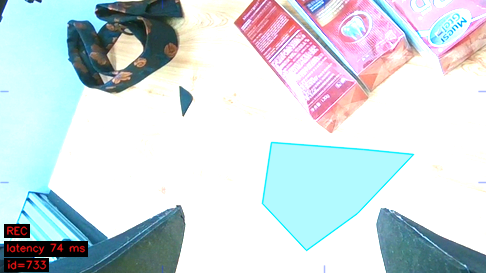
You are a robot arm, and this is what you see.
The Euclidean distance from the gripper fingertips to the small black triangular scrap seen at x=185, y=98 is 41.4 cm.
